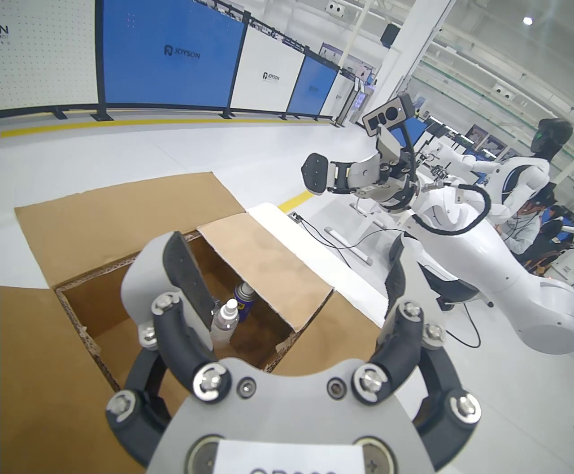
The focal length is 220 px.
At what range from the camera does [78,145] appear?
1.407 m

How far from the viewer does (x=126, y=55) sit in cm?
161.0

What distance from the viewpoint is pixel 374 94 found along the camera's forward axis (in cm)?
601.2

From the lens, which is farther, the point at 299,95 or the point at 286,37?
the point at 299,95

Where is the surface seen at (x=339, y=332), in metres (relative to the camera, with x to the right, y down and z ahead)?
(0.072, 0.146, 0.326)

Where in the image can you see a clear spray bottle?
(223,321)

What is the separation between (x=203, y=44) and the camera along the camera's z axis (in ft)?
6.616

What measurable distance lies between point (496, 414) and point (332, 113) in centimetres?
590.4

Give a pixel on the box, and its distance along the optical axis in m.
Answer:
(90, 215), 0.279 m

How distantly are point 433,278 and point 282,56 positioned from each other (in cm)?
337.1

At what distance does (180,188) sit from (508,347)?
266.5 centimetres

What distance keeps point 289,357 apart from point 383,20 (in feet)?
30.082

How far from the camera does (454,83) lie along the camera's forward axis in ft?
21.477

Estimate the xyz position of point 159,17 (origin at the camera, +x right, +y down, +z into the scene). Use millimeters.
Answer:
(-1095, -1801, 1599)

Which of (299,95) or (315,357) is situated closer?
(315,357)

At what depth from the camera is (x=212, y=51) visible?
7.003ft

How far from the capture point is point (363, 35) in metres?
6.217

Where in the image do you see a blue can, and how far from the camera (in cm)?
(246, 301), 36.8 cm

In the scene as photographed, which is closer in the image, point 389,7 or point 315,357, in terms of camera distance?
point 315,357

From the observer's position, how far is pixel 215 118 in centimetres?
269.9
